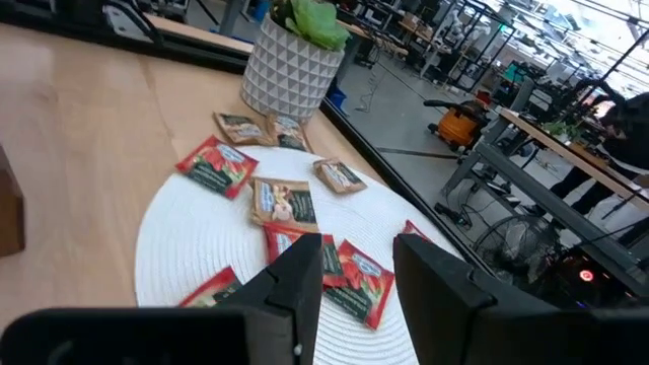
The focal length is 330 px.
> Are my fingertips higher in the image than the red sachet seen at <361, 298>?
yes
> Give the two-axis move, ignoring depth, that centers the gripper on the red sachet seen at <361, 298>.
0.022m right and 0.143m down
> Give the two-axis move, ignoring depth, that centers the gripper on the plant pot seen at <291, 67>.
0.058m left and 0.048m up
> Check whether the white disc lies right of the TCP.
no
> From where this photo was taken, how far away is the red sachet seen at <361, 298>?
approximately 0.294m
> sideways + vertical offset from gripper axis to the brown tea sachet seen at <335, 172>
0.002m right and 0.085m down
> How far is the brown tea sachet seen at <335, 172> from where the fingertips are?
approximately 0.334m
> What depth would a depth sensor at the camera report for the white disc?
approximately 0.272m
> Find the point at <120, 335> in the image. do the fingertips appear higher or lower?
higher
